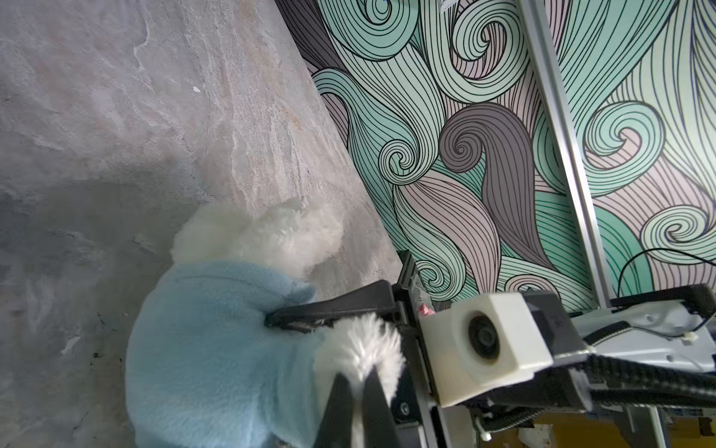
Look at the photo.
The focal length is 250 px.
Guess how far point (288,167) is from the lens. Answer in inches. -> The depth is 16.1 in.
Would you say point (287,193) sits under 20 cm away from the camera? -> no
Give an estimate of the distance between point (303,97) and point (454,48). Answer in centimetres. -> My estimate is 32.8 cm.
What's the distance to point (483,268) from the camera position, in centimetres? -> I'd estimate 69.1 cm.
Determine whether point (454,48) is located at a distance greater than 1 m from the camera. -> no
